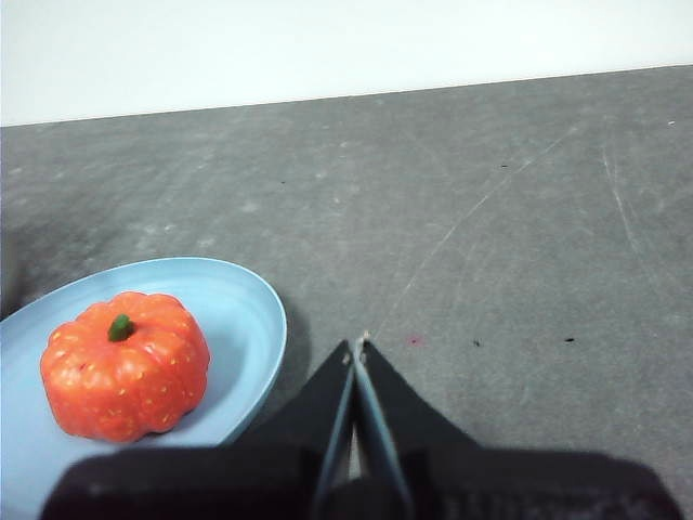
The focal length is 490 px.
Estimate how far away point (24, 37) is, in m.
0.731
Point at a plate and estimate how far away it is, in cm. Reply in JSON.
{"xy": [244, 314], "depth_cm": 32.9}
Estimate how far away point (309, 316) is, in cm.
33.1
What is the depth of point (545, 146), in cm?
51.6
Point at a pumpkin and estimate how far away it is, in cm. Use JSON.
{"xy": [125, 365], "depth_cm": 23.3}
